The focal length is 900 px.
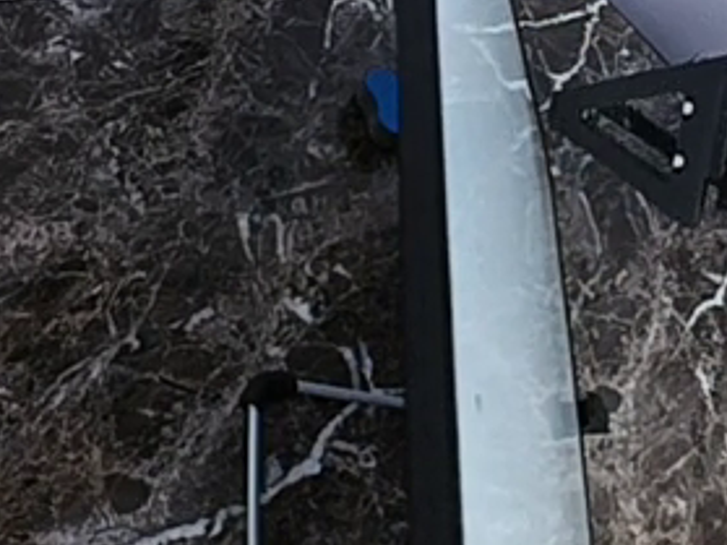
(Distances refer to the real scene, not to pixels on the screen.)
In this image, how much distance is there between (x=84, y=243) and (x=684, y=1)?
53.4 cm

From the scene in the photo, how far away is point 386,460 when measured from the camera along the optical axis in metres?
0.371

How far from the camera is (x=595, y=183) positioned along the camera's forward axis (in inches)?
20.45

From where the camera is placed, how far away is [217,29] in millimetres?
440

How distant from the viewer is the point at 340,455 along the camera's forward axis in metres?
0.363

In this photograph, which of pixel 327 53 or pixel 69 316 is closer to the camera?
pixel 69 316

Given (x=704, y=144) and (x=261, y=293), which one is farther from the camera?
(x=261, y=293)

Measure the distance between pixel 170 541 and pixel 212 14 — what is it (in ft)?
0.867

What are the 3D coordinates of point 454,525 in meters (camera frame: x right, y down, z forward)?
(0.010, 0.028, 0.096)

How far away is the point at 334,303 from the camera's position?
39.7cm

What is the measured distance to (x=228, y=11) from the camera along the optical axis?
45.0 cm

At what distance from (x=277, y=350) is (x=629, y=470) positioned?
0.617 ft

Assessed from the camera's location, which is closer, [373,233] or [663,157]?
[663,157]

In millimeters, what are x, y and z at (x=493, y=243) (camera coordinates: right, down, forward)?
(22, -5, 149)

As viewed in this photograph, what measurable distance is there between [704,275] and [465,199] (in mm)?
443

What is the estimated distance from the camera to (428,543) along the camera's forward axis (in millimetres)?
96

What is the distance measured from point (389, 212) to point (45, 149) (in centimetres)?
16.7

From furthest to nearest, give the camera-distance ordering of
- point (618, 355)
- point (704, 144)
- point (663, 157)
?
point (618, 355), point (663, 157), point (704, 144)

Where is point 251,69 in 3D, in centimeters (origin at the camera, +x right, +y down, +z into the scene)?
(-5.7, -10.1, 43.9)

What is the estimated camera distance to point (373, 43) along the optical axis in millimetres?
489

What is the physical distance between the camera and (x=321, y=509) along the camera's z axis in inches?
13.70

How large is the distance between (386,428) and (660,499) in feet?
0.507

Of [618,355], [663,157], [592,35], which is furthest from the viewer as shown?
[592,35]
